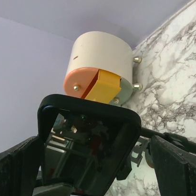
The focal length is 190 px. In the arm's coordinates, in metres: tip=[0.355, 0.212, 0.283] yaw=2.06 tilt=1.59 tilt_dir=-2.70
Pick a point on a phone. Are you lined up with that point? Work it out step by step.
Phone: at (87, 148)
Going straight down, the gripper lands at: (95, 140)
Offset right in the picture ~ -0.014 m
Offset up in the picture ~ 0.001 m
Picture right, in the arm's axes = (cos(yaw), sin(yaw)) = (cos(2.06), sin(2.06)) = (-0.470, 0.883)
Picture up, in the arm's axes = (-sin(yaw), cos(yaw)) = (-0.883, -0.470)
Move = offset right * picture right + offset up * picture up = -0.014 * (-0.470, 0.883) + 0.001 * (-0.883, -0.470) = (0.006, -0.013) m
Target = tip + move = (0.355, 0.212) + (0.006, -0.013) = (0.361, 0.199) m
Distance to move = sqrt(0.006**2 + (-0.013)**2) = 0.014 m
Lined up (within 0.02 m)? 0.014 < 0.02, so yes
